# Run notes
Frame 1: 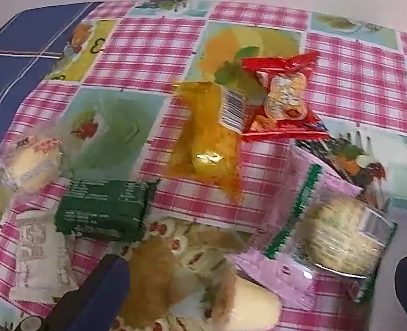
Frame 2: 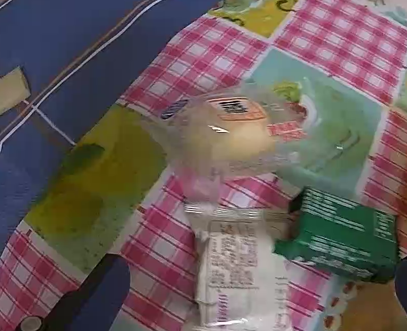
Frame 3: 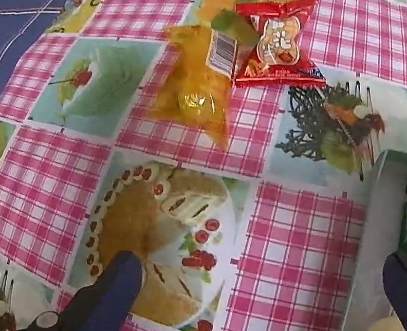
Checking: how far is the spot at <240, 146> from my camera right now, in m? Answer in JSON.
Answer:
{"answer_m": 0.238}
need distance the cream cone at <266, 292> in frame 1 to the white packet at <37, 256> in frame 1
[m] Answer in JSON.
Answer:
{"answer_m": 0.178}
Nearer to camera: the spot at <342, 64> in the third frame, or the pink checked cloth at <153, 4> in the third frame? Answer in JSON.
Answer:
{"answer": "spot at <342, 64> in the third frame"}
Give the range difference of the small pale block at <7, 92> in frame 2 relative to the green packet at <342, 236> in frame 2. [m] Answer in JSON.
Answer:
{"answer_m": 0.067}
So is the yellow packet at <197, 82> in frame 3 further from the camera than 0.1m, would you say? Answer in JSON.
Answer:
{"answer": true}
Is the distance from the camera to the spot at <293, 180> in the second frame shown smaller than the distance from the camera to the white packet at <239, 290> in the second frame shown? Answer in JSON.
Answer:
{"answer": false}
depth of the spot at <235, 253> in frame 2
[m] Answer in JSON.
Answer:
{"answer_m": 0.171}
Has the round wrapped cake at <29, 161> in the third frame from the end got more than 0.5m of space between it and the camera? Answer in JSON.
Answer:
{"answer": false}
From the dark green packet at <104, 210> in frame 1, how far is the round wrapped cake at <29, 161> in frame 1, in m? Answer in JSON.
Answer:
{"answer_m": 0.086}
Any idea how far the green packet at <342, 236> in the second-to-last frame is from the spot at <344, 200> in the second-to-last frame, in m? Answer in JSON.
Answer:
{"answer_m": 0.026}
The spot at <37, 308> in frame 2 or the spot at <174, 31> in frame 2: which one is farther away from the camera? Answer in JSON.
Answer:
{"answer": "spot at <174, 31> in frame 2"}
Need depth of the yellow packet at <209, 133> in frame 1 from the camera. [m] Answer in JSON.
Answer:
{"answer_m": 0.231}
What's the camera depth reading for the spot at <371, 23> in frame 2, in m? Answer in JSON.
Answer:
{"answer_m": 0.281}
